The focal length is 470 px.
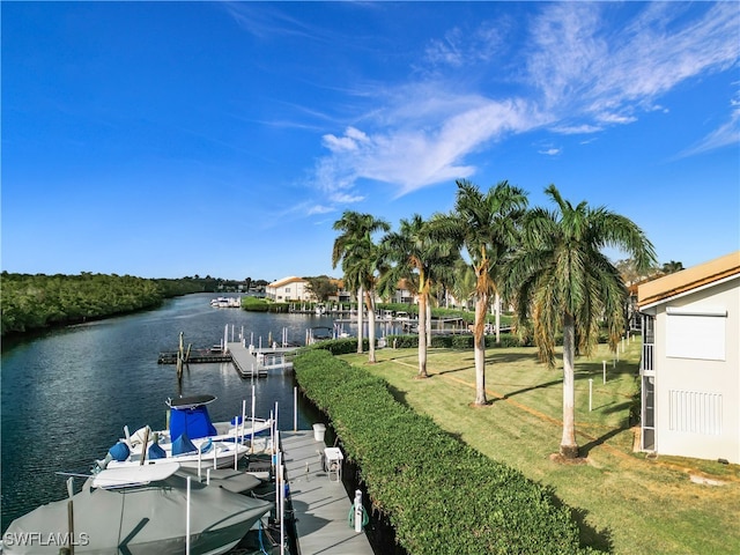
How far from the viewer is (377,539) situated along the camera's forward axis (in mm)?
14984

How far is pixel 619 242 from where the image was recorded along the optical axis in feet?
50.4

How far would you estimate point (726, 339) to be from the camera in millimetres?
15688

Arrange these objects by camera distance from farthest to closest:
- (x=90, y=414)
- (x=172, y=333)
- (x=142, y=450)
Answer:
(x=172, y=333)
(x=90, y=414)
(x=142, y=450)

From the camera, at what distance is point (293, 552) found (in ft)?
45.6

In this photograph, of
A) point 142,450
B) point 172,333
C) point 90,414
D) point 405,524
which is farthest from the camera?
point 172,333

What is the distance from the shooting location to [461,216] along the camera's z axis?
23141 mm

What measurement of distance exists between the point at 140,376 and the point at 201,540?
3532 cm

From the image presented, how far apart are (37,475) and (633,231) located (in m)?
25.1

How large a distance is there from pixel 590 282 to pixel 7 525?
69.0ft

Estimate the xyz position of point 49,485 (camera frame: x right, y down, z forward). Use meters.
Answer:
(-13.05, 8.44, 19.27)

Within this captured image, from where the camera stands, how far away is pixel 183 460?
61.5ft

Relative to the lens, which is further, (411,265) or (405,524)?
(411,265)

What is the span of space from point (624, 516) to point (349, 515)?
7.66 metres

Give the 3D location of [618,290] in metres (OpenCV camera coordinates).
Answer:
(8.13, 0.44, 15.52)

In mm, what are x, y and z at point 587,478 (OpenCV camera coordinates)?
(6672, 6141, 14500)

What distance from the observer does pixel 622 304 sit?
51.7 feet

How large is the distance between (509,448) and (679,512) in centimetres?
610

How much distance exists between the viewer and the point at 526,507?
10.2 meters

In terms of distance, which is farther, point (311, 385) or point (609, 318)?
point (311, 385)

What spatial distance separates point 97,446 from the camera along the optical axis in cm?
2392

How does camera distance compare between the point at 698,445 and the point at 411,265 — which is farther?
the point at 411,265

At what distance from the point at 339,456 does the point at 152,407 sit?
63.1 ft
